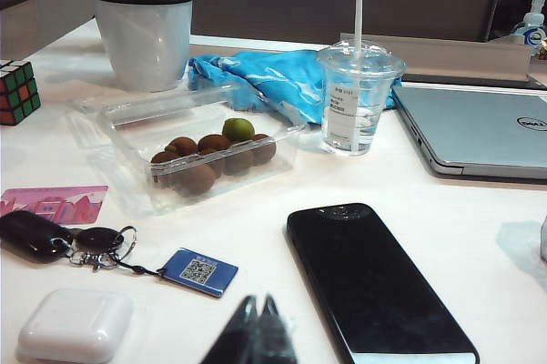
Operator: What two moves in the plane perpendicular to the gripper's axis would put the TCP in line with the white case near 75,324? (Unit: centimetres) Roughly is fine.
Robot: Move 12 cm left and 12 cm down.
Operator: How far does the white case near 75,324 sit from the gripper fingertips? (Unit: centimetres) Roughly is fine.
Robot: 19 cm in a straight line.
